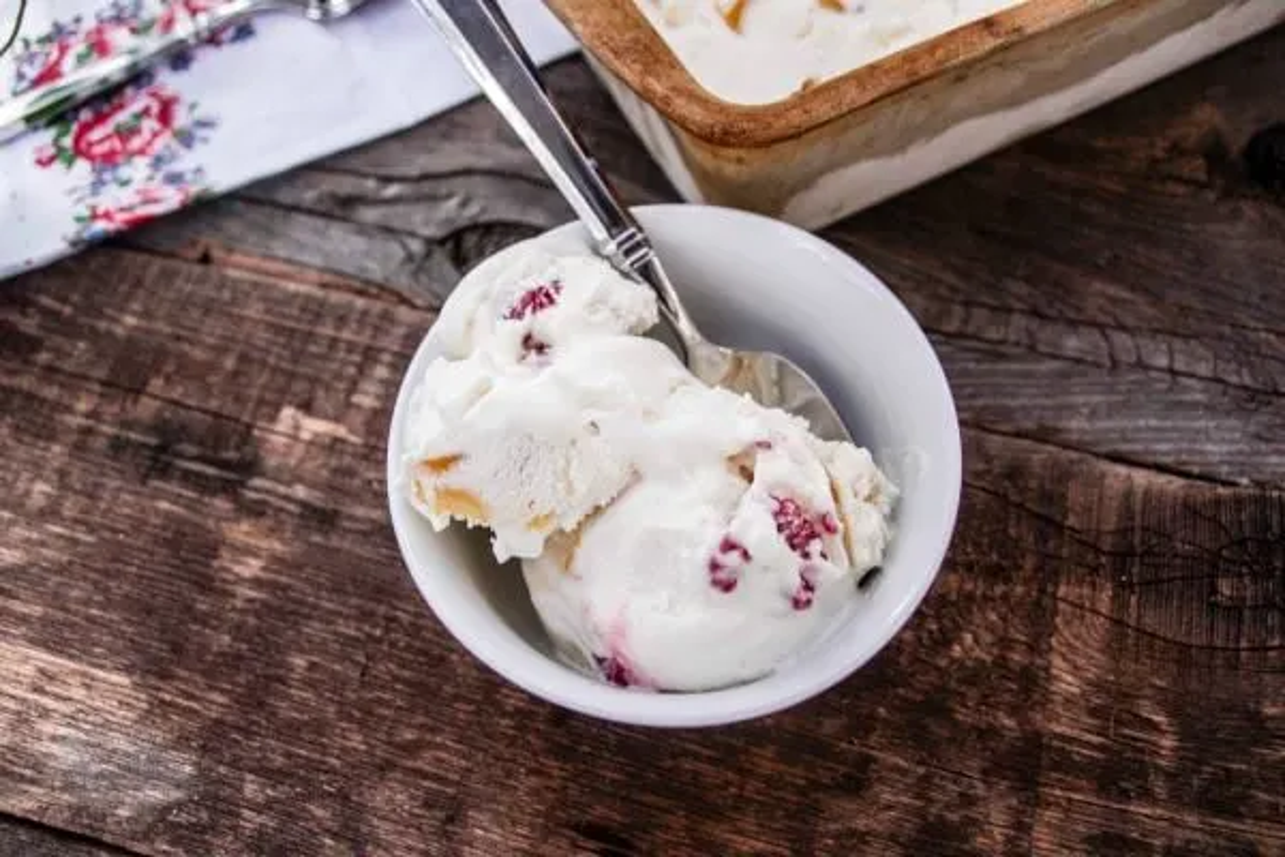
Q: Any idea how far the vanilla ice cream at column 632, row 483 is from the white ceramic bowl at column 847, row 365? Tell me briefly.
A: About 2.6 inches apart.
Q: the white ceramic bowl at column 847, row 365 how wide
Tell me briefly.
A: Something like 4.8 inches.
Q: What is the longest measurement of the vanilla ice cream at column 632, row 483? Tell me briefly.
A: I make the vanilla ice cream at column 632, row 483 about 4.1 inches.
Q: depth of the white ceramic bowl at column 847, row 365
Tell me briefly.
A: It's roughly 21.1 inches from the lens.
